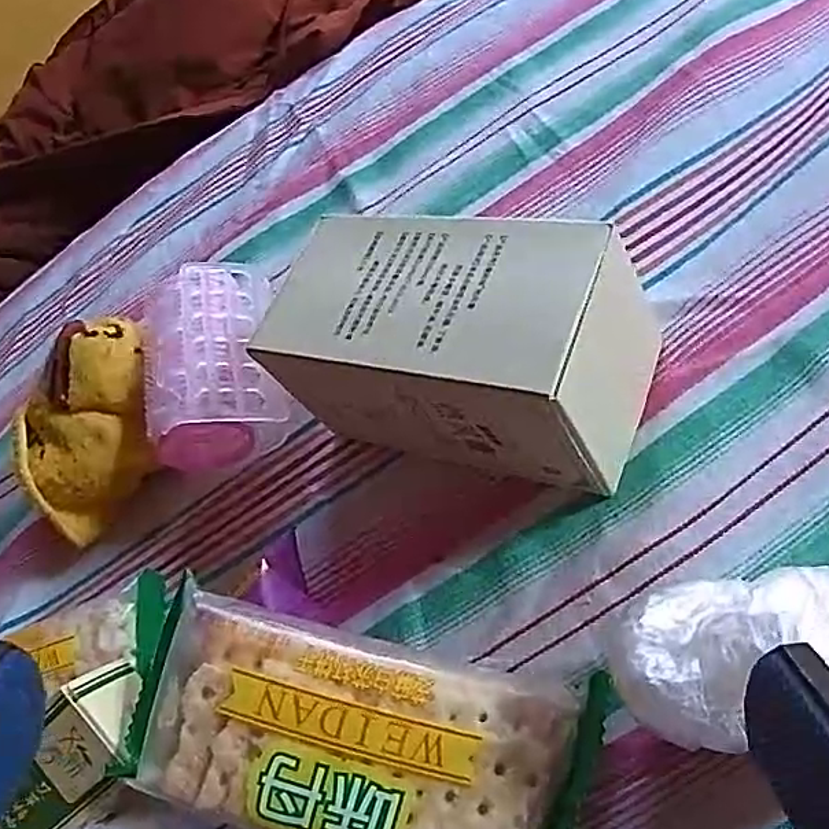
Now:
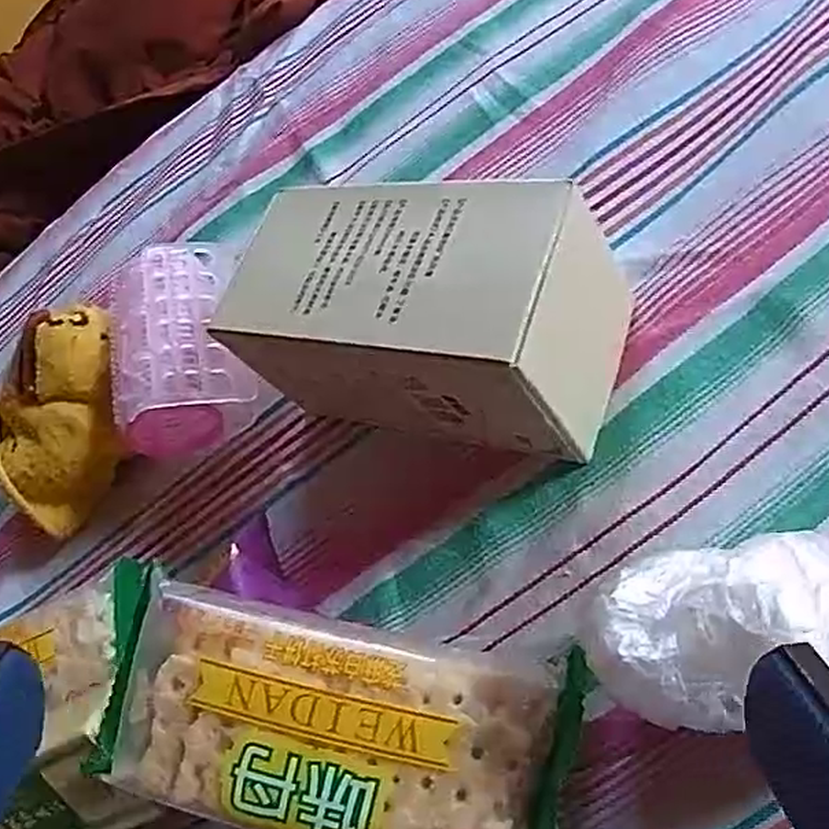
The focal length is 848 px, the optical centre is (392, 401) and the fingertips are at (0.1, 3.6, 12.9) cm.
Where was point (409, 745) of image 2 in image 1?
[434, 759]
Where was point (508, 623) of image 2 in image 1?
[530, 647]
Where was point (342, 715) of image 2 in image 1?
[370, 728]
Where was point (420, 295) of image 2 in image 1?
[462, 327]
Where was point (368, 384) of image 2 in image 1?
[403, 410]
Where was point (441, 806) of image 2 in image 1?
[462, 819]
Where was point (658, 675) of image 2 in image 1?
[681, 698]
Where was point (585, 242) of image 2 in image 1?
[621, 282]
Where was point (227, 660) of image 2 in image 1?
[257, 671]
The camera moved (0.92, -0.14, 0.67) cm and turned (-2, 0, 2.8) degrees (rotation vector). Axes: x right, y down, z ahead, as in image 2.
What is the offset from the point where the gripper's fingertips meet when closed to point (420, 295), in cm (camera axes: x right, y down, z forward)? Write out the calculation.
Match in image 1: (462, 327)
Lens distortion: small
Without the rotation = (462, 327) rotated by (2, 0, -2.8) degrees = (458, 294)
Disparity in x = 458 - 420 = 38 px
Pixels from centre = 458 - 392 = 66 px
Depth = (focal length · move right - pixels from centre · move ahead) / disparity = (848 · 0.92 - 66 · 0.67) / 38 = (780.16 - 44.22) / 38 = 735.94 / 38 = 19.4 cm
Right of the camera = (x - centre x) · depth / focal length = (420 - 392) · 19.4 / 848 = 0.6 cm
Down from the camera = (y - centre y) · depth / focal length = (295 - 401) · 19.4 / 848 = -2.4 cm
From the fingertips = (right, down, depth) - fingertips = (0.6, -2.4, 19.4) - (0.1, 3.6, 12.9) = (0.5, -6.0, 6.5) cm
Between the fingers? no
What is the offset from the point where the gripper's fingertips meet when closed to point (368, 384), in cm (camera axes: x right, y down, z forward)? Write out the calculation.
Match in image 1: (403, 410)
Lens distortion: small
Without the rotation = (403, 410) rotated by (2, 0, -2.8) degrees = (403, 380)
Disparity in x = 403 - 368 = 35 px
Pixels from centre = 403 - 392 = 11 px
Depth = (focal length · move right - pixels from centre · move ahead) / disparity = (848 · 0.92 - 11 · 0.67) / 35 = (780.16 - 7.37) / 35 = 772.79 / 35 = 22.1 cm
Right of the camera = (x - centre x) · depth / focal length = (368 - 392) · 22.1 / 848 = -0.6 cm
Down from the camera = (y - centre y) · depth / focal length = (384 - 401) · 22.1 / 848 = -0.4 cm
From the fingertips = (right, down, depth) - fingertips = (-0.6, -0.4, 22.1) - (0.1, 3.6, 12.9) = (-0.7, -4.0, 9.2) cm
Between the fingers? no
